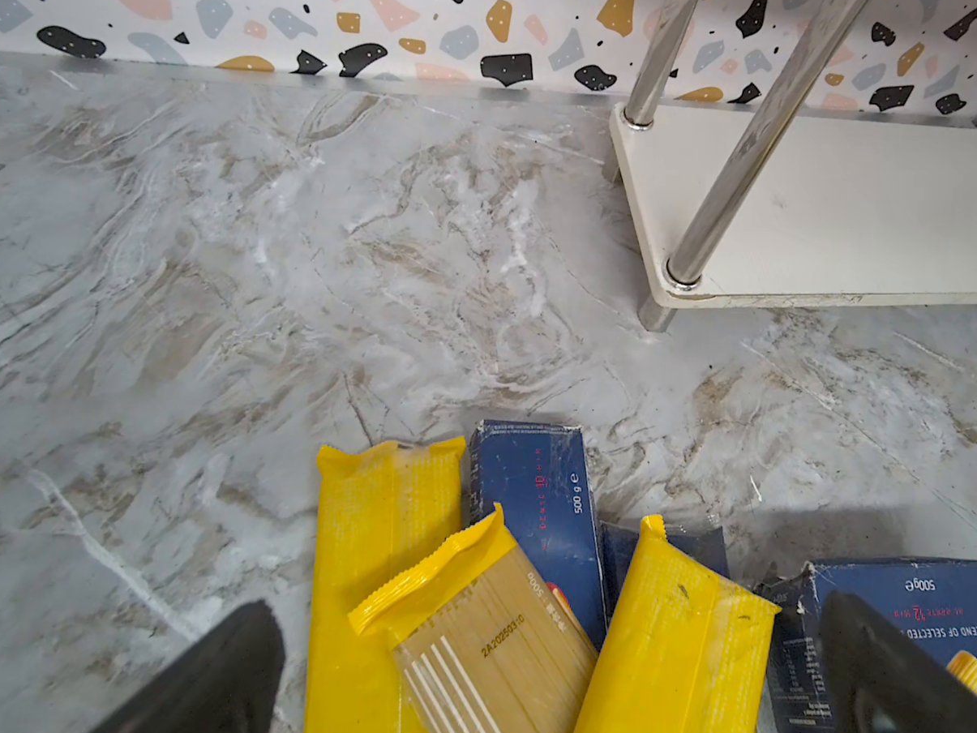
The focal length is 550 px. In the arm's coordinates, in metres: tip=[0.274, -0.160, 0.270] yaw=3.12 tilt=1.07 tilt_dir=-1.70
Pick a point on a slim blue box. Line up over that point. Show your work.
Slim blue box: pixel (539, 503)
Spot straight below the gripper: (464, 681)
Gap right in the image ≈ 0.038 m
Gap up in the image ≈ 0.086 m
Image right, in the arm's axes = (cos(yaw), sin(yaw)) = (cos(3.12), sin(3.12)) = (-1.000, 0.022)
Image up, in the arm's axes = (-sin(yaw), cos(yaw)) = (-0.022, -1.000)
Move = gap right × image right + gap up × image up = 0.038 × (-1.000, 0.022) + 0.086 × (-0.022, -1.000) = (-0.040, -0.085) m
Target = tip + move = (0.274, -0.160) + (-0.040, -0.085) = (0.234, -0.245) m
Distance to move = √((-0.040)² + (-0.085)²) = 0.094 m
Lined up before moving (within 0.02 m)? 0.094 ≥ 0.02, so no
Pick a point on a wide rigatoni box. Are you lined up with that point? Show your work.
Wide rigatoni box: pixel (962, 619)
Spot straight below the gripper: (464, 681)
Gap right in the image ≈ 0.272 m
Gap up in the image ≈ 0.028 m
Image right, in the arm's axes = (cos(yaw), sin(yaw)) = (cos(3.12), sin(3.12)) = (-1.000, 0.022)
Image up, in the arm's axes = (-sin(yaw), cos(yaw)) = (-0.022, -1.000)
Move = gap right × image right + gap up × image up = 0.272 × (-1.000, 0.022) + 0.028 × (-0.022, -1.000) = (-0.273, -0.022) m
Target = tip + move = (0.274, -0.160) + (-0.273, -0.022) = (0.001, -0.182) m
Distance to move = √((-0.273)² + (-0.022)²) = 0.274 m
Lined up (within 0.02 m)? 0.274 ≥ 0.02, so no
